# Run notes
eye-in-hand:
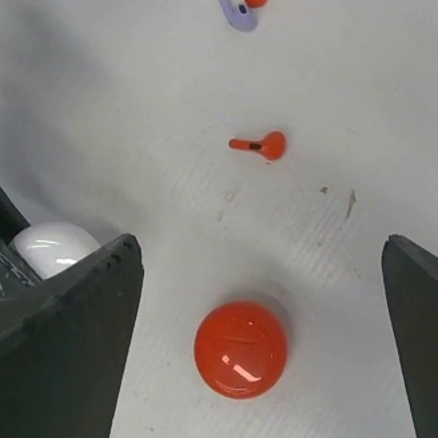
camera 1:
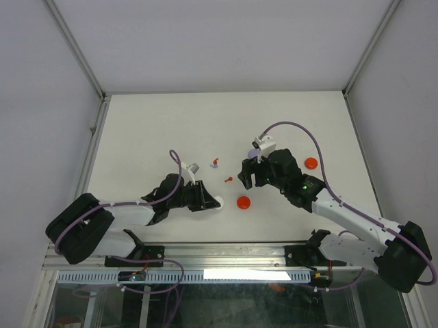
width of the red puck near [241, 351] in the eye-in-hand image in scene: 1.9 inches
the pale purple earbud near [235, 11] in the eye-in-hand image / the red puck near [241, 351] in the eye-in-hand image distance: 7.5 inches
